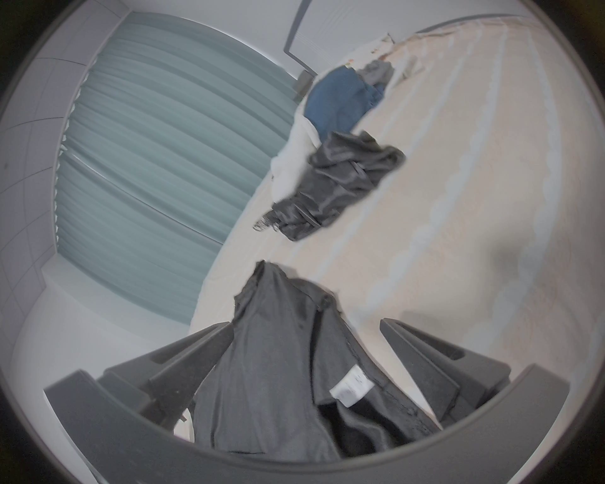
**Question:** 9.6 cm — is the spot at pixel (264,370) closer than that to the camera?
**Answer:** no

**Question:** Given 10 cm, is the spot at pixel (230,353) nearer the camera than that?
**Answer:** no

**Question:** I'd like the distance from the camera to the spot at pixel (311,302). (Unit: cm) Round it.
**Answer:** 17 cm

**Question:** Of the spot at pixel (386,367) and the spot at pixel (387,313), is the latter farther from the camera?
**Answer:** yes

